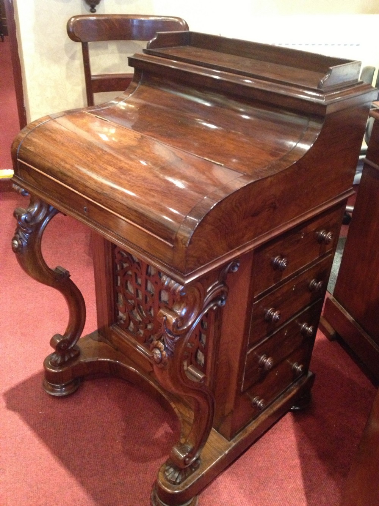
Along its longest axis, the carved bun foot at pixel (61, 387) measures 10 cm.
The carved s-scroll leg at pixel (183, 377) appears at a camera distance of 169 cm.
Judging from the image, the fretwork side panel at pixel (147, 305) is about 41 cm long.
